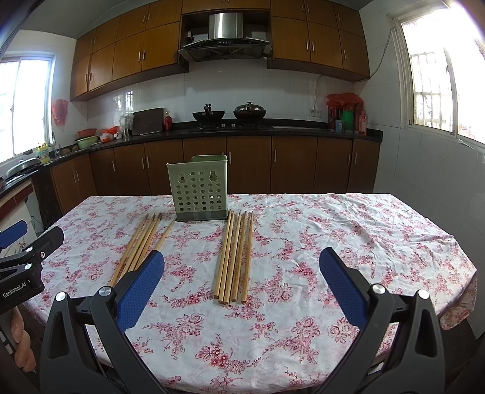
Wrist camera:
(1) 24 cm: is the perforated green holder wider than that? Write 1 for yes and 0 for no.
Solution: 0
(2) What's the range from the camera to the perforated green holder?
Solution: 40.4 cm
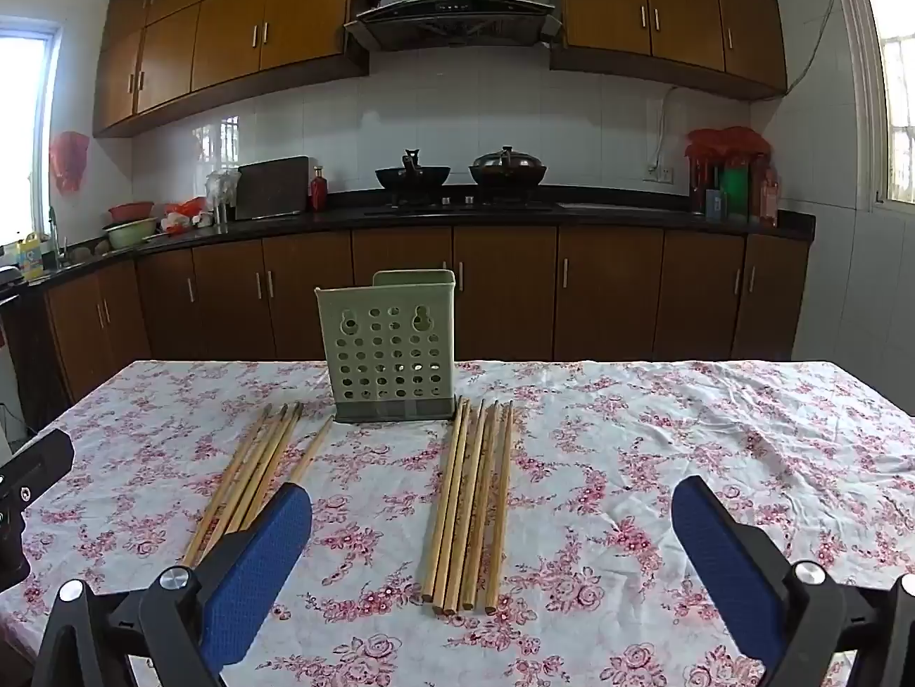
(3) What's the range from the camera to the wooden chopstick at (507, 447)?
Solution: 39.5 cm
